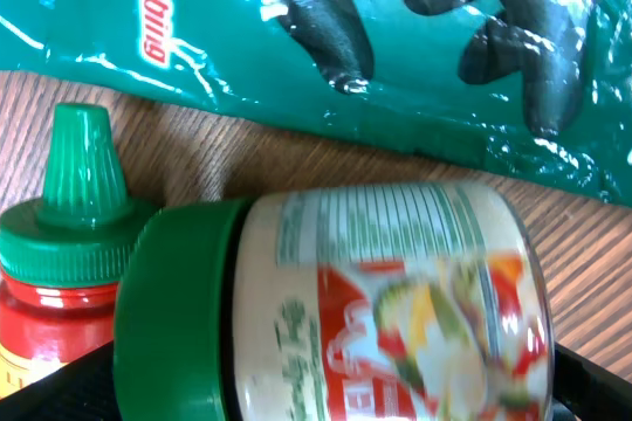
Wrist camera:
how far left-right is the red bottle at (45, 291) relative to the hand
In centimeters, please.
left by 7.4 cm
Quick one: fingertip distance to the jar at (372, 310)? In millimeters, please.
34 mm
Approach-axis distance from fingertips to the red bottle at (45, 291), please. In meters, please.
0.007 m
